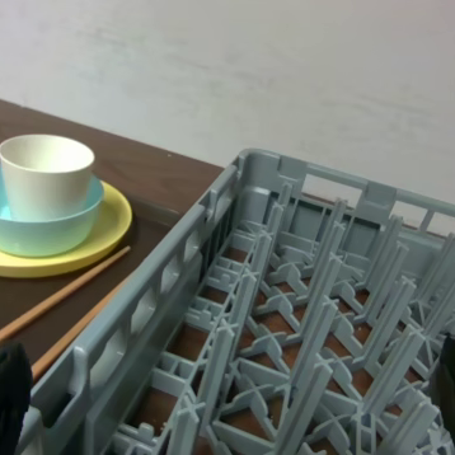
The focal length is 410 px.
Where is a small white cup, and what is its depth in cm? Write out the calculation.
Position in the image: (52, 174)
Endpoints: (4, 177), (90, 177)
Apparent size = 90 − 4 = 86 px
Real size ≈ 6.7 cm
Distance from the camera = focal length × real size / apparent size = 410 × 6.7 / 86 = 31.9 cm
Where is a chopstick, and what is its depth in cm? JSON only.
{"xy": [34, 313], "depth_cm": 30.9}
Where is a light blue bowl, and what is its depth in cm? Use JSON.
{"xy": [20, 238], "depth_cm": 34.3}
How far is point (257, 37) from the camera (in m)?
0.544
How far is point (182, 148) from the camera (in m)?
0.644
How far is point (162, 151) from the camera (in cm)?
64.6
